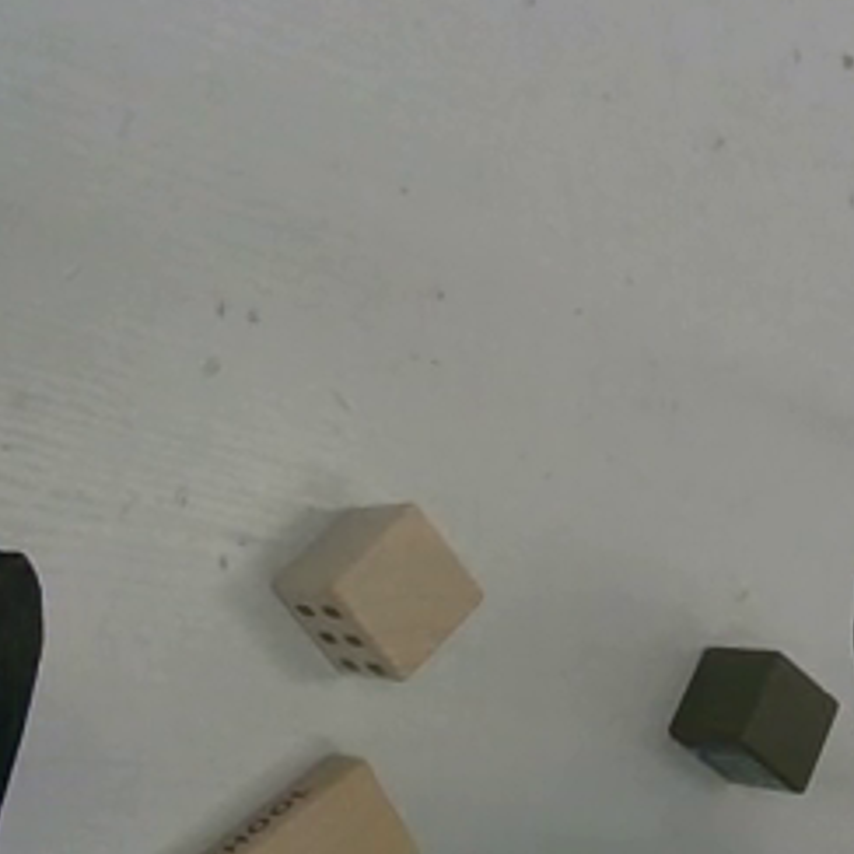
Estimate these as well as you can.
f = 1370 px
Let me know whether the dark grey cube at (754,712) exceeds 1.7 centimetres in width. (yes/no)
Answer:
yes
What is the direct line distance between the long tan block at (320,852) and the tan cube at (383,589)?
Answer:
6.1 centimetres
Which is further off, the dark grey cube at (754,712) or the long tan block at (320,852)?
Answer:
The dark grey cube sits farther back.
